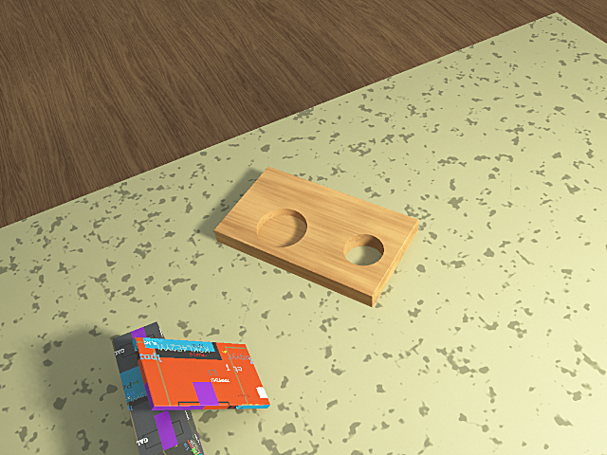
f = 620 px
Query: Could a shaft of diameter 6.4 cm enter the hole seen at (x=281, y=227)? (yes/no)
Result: no
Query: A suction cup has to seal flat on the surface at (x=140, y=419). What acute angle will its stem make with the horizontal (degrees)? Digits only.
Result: 90
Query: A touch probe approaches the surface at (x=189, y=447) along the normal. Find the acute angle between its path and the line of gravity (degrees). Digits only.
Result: 90
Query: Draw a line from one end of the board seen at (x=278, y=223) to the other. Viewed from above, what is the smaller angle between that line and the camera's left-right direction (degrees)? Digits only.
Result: 30
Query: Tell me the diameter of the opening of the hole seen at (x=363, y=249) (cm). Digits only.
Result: 3.3
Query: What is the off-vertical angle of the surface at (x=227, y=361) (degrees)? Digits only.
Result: 49
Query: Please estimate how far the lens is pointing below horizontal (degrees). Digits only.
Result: 49
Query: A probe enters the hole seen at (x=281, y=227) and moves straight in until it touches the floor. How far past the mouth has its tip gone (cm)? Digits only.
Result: 0.9
